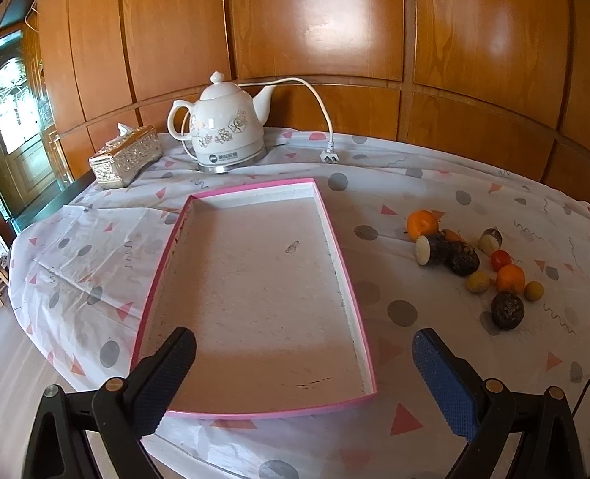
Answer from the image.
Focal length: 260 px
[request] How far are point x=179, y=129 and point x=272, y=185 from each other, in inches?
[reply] roughly 19.1in
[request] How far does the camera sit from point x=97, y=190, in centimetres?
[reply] roughly 53.4cm
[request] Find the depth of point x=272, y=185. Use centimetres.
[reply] roughly 36.9cm
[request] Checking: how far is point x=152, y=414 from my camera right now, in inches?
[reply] roughly 2.4in
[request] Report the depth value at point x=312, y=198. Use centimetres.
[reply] roughly 37.1cm
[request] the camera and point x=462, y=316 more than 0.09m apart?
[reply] yes
